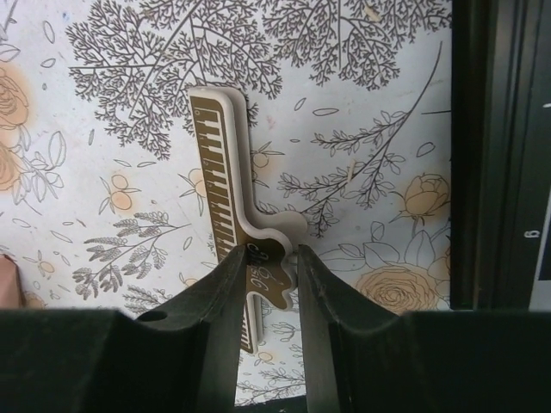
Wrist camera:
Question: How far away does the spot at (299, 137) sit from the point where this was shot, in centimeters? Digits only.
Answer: 13.0

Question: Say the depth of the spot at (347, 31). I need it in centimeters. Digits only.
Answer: 10.8

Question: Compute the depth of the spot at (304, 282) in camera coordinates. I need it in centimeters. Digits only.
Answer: 11.5

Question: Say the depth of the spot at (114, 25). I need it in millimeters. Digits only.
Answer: 121

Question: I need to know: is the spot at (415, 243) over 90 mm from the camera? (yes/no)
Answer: Yes.

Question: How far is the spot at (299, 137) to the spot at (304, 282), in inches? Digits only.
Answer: 2.2

